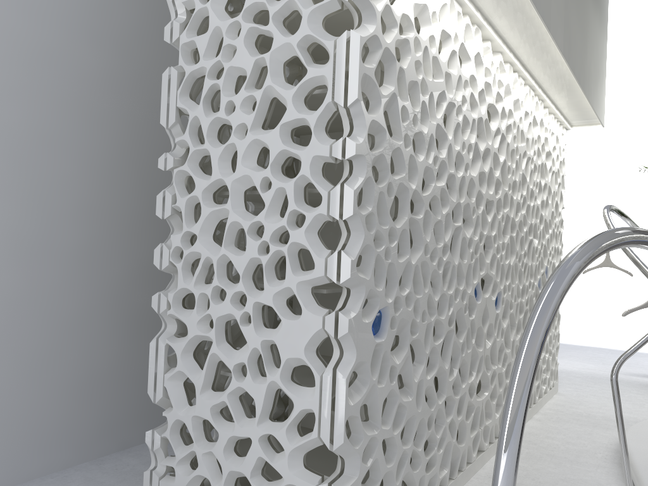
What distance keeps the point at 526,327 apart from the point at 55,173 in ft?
10.6

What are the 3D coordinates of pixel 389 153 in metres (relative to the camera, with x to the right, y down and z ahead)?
(0.32, -0.43, 2.72)

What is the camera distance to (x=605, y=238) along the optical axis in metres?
1.54

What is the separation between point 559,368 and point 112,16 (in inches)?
285

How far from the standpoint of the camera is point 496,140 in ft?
14.1

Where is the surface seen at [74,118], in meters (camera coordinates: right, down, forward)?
(-1.68, -0.84, 3.79)

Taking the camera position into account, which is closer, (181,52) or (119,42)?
(181,52)

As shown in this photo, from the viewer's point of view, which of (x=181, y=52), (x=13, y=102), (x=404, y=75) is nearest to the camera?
(x=404, y=75)

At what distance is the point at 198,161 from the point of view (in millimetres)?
3007

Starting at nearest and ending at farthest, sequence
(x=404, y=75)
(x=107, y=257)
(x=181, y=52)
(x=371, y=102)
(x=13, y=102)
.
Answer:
1. (x=371, y=102)
2. (x=404, y=75)
3. (x=181, y=52)
4. (x=13, y=102)
5. (x=107, y=257)

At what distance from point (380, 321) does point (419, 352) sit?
1.88ft

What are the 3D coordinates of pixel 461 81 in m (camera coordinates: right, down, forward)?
(0.87, -1.03, 3.56)

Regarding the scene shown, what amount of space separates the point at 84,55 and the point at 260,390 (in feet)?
8.72

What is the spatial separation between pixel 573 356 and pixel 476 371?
19.9ft

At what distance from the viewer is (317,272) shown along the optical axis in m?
2.52

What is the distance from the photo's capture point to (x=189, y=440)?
307cm

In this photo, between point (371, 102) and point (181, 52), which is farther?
point (181, 52)

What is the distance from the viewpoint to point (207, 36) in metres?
2.94

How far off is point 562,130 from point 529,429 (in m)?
3.38

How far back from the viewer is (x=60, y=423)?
3758 mm

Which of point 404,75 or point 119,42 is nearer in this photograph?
point 404,75

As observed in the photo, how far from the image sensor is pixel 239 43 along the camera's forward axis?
2.82 m

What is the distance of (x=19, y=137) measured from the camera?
3.47 metres
